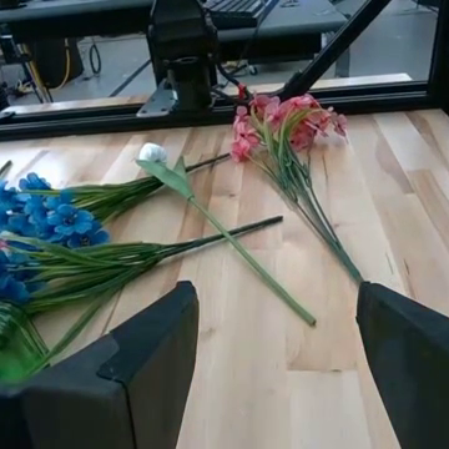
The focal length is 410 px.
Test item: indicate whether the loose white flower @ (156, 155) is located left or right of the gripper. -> Left.
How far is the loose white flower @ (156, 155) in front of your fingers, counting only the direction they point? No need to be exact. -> 38cm.
